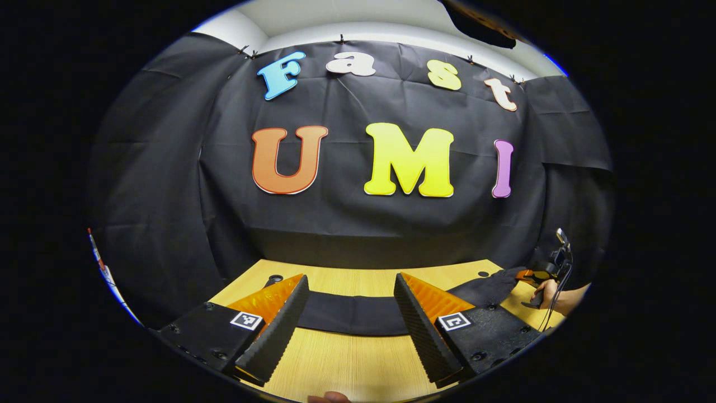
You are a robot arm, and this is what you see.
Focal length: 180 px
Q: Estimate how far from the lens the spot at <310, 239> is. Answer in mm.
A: about 639 mm
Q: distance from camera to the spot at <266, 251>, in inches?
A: about 26.3 in
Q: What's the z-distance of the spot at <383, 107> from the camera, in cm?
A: about 57.3 cm
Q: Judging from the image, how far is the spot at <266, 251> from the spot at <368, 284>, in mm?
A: about 447 mm
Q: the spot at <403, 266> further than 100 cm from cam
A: nope
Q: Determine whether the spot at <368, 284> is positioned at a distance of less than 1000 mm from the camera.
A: yep
